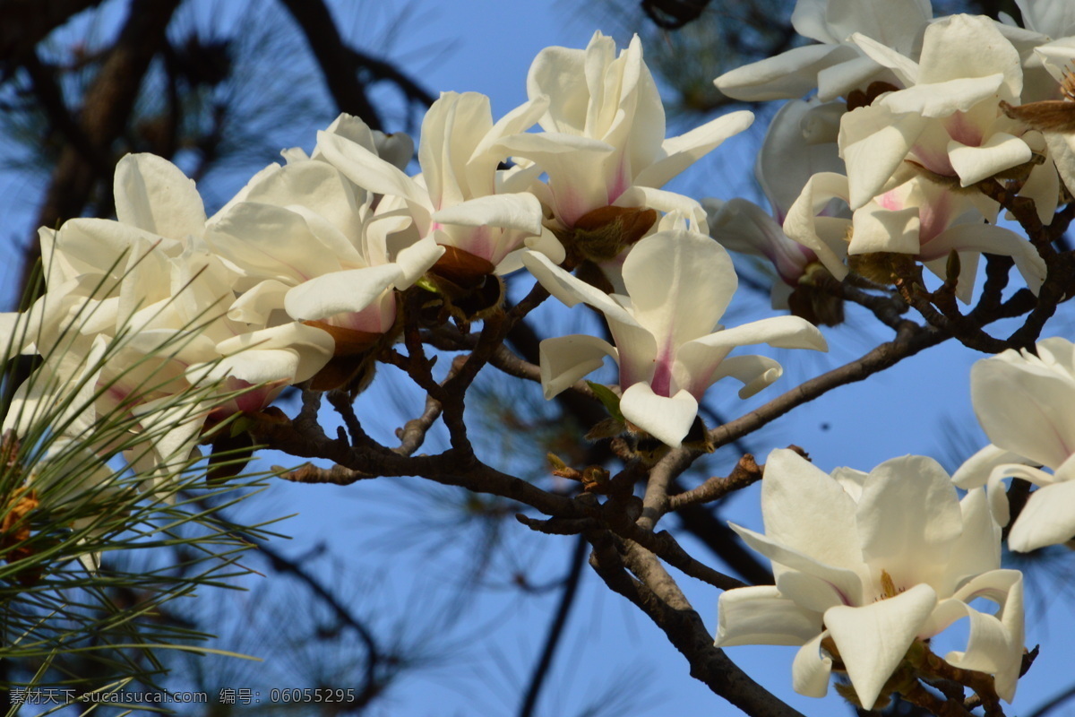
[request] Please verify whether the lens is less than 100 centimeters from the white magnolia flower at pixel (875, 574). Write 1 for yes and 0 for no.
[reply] 1
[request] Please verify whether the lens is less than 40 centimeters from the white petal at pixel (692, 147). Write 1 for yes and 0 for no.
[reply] 0
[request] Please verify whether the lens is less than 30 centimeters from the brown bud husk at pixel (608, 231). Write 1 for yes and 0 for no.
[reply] 0
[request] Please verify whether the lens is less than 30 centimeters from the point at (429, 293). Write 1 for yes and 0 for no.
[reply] 0
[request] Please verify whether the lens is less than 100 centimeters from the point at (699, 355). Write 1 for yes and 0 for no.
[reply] 1
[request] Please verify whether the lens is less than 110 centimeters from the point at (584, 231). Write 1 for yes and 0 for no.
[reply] 1
